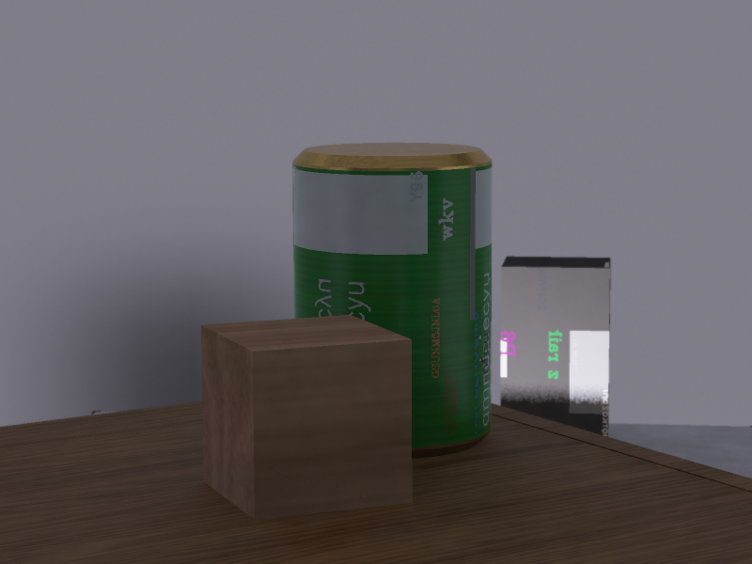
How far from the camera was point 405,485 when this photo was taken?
648 millimetres

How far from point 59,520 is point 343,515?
9.1 centimetres

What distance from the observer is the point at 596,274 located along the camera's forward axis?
1724 millimetres

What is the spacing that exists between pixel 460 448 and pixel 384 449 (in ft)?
0.267

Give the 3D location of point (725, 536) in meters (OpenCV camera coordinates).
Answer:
(0.108, 0.079, 0.609)

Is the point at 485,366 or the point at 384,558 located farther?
the point at 485,366

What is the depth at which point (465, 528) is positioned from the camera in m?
0.618

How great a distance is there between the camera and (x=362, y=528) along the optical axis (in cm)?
61.9

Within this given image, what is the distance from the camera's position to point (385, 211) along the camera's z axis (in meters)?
0.695

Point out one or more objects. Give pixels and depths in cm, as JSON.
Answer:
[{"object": "can", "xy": [406, 268], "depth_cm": 69.8}]

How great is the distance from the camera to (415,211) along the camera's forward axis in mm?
696

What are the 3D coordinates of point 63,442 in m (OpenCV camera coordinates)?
(-0.118, 0.061, 0.741)

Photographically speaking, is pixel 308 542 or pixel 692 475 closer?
pixel 308 542

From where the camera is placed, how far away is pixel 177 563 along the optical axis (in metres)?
0.582

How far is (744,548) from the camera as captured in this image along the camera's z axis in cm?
59.5

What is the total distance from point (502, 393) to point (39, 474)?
108.4 cm

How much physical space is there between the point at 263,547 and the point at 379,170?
0.516 feet

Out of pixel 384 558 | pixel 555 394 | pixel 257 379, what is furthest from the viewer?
pixel 555 394
